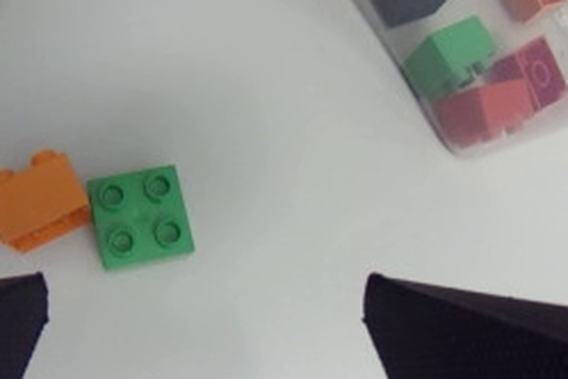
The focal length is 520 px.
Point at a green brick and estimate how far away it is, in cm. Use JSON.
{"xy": [147, 215], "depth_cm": 17.5}
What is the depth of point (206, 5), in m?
0.226
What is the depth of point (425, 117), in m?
0.226
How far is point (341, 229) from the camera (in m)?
0.204
